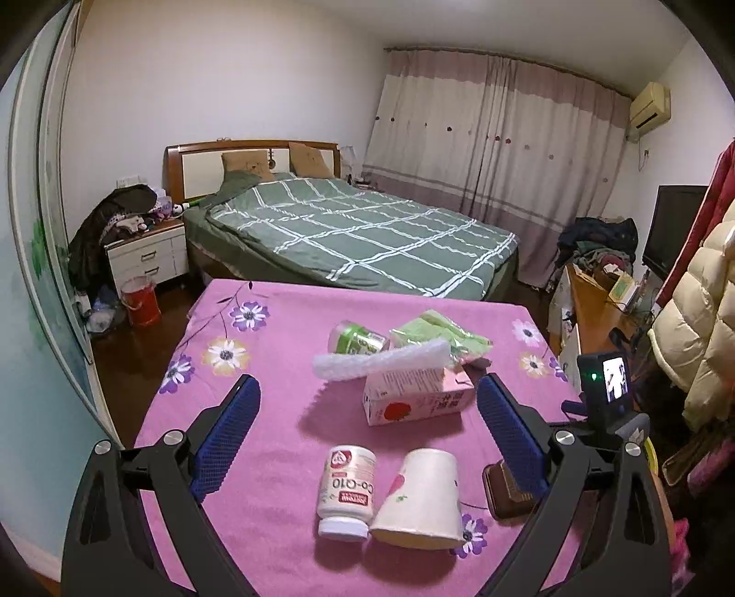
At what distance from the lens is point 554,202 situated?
2314mm

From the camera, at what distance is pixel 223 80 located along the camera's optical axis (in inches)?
60.76

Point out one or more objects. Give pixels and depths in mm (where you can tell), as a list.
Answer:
- green bed (359, 239): 1388 mm
- tipped paper cup (421, 501): 179 mm
- pink flowered table (257, 368): 347 mm
- pink milk carton (418, 397): 287 mm
- green can (359, 339): 360 mm
- green plastic wrapper (441, 338)

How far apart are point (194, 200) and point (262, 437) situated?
7.166 ft

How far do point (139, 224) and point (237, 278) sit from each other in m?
0.83

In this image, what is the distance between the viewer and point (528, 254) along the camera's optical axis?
8.609 ft

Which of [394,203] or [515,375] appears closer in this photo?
[515,375]

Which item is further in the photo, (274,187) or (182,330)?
(274,187)

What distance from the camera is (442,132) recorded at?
8.987ft

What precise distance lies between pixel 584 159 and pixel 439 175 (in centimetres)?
171.0

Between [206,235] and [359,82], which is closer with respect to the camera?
[206,235]

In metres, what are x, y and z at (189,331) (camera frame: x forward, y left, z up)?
(0.378, 0.272, -0.045)

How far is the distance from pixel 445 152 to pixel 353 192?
1253mm

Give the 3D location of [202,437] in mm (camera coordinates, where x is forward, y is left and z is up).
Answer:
(69, 50, -42)

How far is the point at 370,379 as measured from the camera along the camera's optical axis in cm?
30.0

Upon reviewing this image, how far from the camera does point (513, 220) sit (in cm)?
261.9

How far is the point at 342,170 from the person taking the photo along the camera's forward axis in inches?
122.50

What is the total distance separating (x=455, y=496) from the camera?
18.7 centimetres
